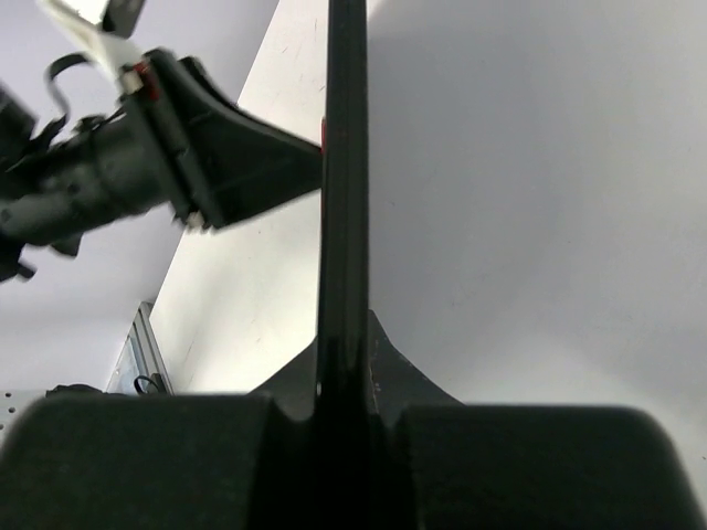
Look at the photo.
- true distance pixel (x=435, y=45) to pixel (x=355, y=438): 0.366 meters.
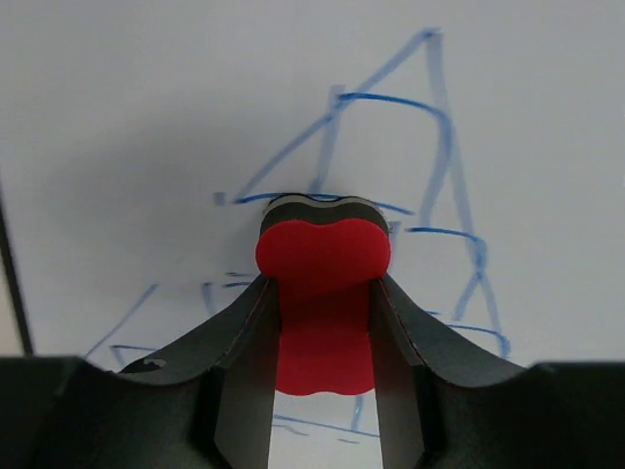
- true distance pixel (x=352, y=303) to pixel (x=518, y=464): 0.092 meters.
